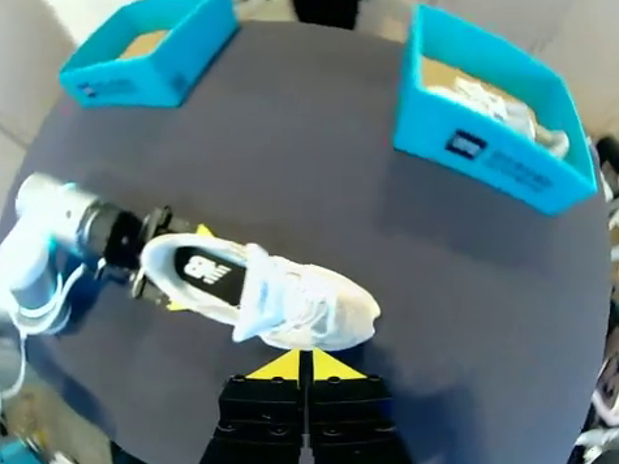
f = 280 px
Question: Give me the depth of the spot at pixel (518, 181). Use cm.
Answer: 36.3 cm

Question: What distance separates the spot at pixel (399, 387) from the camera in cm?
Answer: 32.5 cm

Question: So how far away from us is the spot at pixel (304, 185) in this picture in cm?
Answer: 40.7 cm

